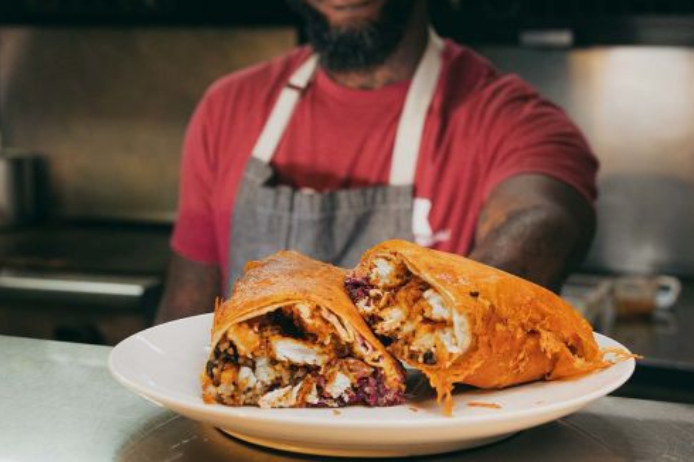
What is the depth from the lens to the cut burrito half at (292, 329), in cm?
100.3
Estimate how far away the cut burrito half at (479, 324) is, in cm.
102.9
